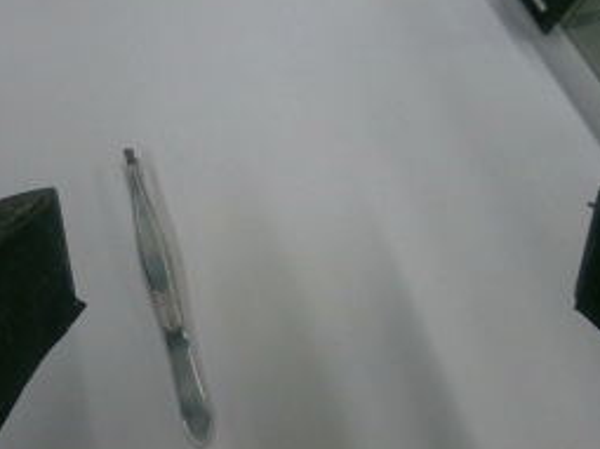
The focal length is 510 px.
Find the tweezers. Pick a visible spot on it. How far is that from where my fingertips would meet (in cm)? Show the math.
Where the fingertips would meet: at (326, 243), depth ~ 11.2 cm
Tweezers: at (165, 295), depth ~ 14.8 cm
Ahead = object depth - fingertip depth = 14.8 - 11.2 = 3.6 cm
Right of the fingertips ~ -4.4 cm
Down from the fingertips ~ 1.7 cm
Straight-line distance = sqrt(ahead**2 + right**2 + down**2) = sqrt(3.6**2 + (-4.4)**2 + 1.7**2) = 5.9 cm
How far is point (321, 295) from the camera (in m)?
0.15
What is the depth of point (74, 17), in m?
0.19
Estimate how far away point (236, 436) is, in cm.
13.4
